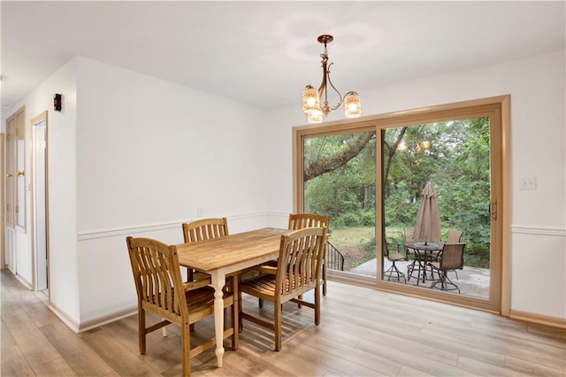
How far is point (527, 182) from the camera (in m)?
2.730
